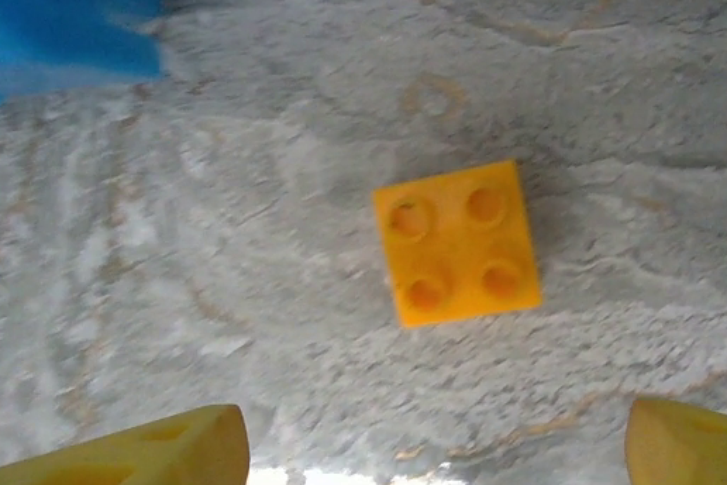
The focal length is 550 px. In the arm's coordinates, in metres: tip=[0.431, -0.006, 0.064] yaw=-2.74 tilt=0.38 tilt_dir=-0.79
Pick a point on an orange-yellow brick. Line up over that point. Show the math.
Orange-yellow brick: pixel (457, 243)
Going straight down, the gripper lands at: (463, 343)
Error right in the image ≈ 0.001 m
Error up in the image ≈ 0.028 m
Image right, in the arm's axes = (cos(yaw), sin(yaw)) = (cos(-2.74), sin(-2.74)) = (-0.920, -0.391)
Image up, in the arm's axes = (-sin(yaw), cos(yaw)) = (0.391, -0.920)
Move = error right × image right + error up × image up = 0.001 × (-0.920, -0.391) + 0.028 × (0.391, -0.920) = (0.010, -0.026) m
New position = tip + move = (0.431, -0.006) + (0.010, -0.026) = (0.441, -0.032) m
Length of the move = √(0.010² + (-0.026)²) = 0.028 m
Lined up before the move (within 0.02 m)? 0.028 ≥ 0.02, so no
